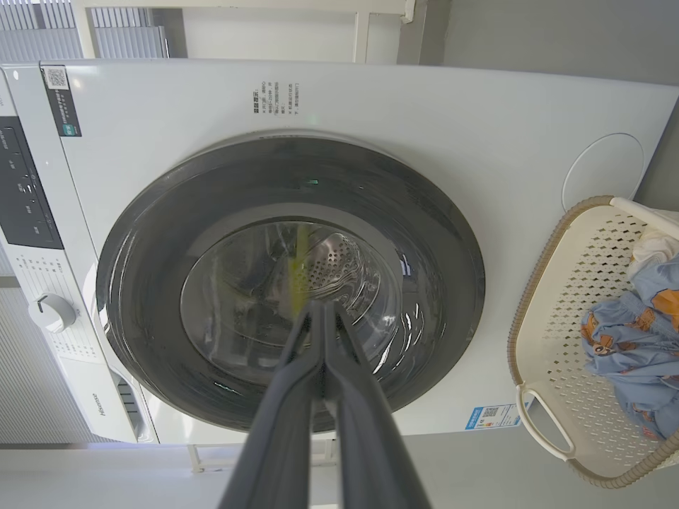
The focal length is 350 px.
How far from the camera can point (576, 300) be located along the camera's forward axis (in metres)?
0.49

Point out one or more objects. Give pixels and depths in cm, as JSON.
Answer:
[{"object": "control panel", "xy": [10, 184], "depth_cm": 34.6}]

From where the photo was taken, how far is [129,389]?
0.52 metres

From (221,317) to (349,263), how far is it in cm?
19.7

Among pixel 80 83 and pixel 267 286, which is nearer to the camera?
pixel 80 83

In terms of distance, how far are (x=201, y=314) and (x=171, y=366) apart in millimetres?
79

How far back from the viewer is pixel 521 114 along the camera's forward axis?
0.38 meters

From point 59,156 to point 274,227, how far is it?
0.24 metres

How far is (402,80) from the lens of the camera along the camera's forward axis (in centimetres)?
35.1

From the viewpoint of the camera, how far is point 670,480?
42.8cm

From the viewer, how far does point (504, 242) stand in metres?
0.46

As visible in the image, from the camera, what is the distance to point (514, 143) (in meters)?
0.40

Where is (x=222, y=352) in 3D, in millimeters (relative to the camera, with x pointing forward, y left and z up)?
(502, 171, -143)

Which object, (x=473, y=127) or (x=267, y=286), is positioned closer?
(x=473, y=127)

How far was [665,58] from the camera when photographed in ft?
1.43

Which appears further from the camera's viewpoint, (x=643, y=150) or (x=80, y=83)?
(x=643, y=150)

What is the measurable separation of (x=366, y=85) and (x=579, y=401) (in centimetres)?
47.5

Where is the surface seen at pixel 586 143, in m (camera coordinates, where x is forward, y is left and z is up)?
(0.411, -0.280, 0.127)
